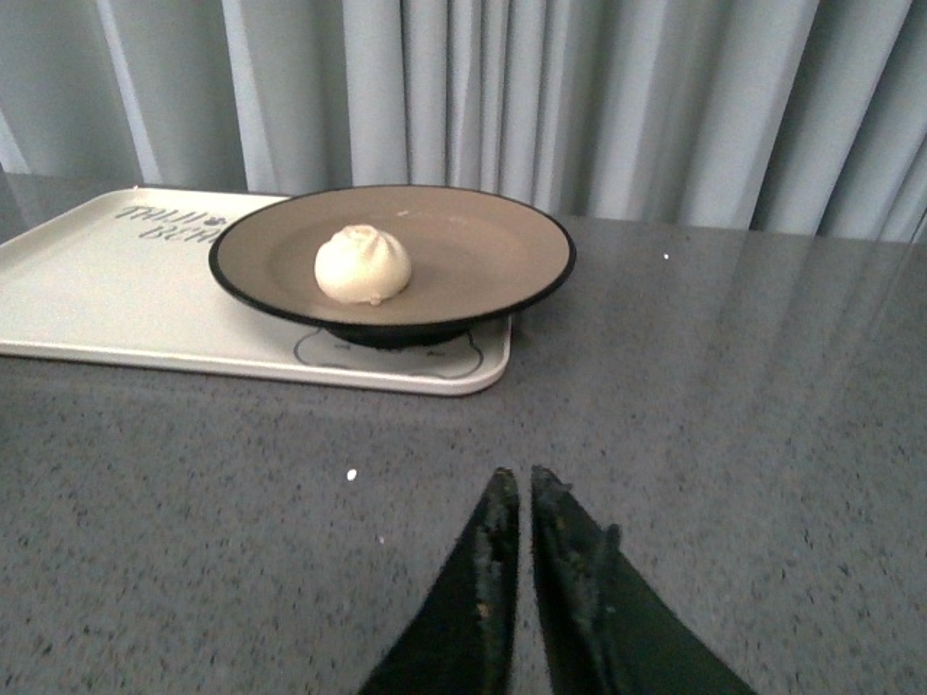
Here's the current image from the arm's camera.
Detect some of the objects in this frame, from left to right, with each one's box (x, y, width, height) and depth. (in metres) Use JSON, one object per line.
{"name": "white tray", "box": [0, 188, 510, 207], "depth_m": 0.431}
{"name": "brown plate", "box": [210, 185, 365, 163], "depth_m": 0.426}

